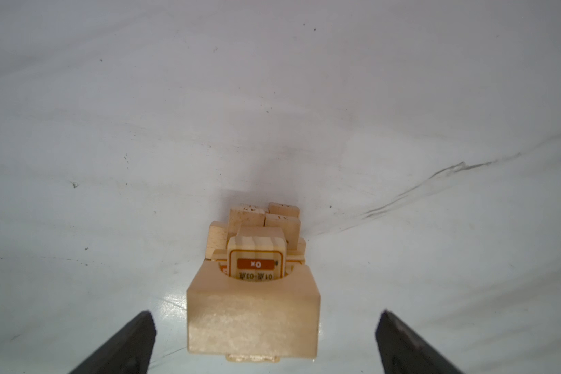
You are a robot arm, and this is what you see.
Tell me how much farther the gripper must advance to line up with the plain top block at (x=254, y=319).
0.6 cm
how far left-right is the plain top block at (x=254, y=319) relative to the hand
0.4 cm left
